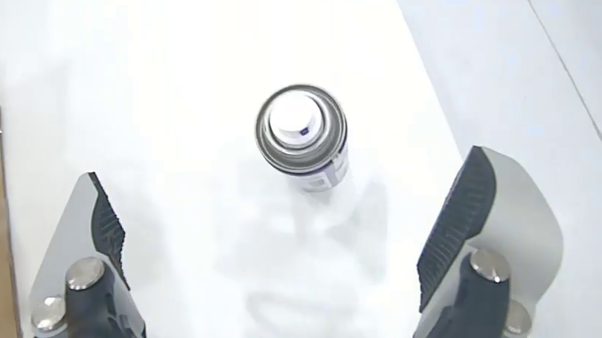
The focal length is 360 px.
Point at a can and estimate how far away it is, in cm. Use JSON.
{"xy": [301, 123], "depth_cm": 15.2}
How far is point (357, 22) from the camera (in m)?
0.28
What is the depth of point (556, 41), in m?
0.83
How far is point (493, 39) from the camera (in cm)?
86.5
